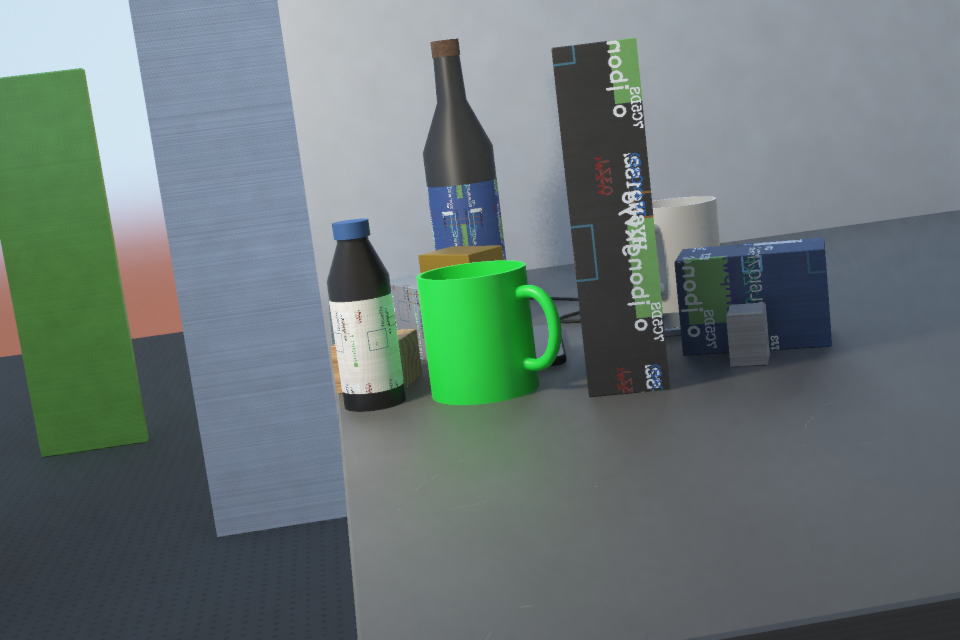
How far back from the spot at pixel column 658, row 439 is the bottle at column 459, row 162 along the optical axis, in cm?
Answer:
47.1
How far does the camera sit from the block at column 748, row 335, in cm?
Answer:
102.7
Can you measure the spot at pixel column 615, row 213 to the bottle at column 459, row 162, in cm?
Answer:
39.5
